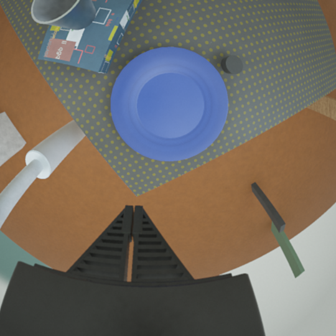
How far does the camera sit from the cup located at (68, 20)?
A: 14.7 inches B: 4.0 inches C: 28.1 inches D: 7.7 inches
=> B
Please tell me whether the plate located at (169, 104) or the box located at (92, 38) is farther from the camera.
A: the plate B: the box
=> A
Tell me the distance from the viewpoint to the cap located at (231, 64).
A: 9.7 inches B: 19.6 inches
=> A
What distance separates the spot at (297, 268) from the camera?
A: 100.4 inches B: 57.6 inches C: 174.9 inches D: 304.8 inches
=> B
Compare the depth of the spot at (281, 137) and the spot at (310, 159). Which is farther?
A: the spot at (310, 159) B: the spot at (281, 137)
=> A
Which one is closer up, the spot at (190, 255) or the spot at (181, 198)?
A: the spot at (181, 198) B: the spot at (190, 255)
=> A
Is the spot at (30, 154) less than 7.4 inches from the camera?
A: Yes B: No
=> B
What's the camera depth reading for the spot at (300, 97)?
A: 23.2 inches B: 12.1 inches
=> B
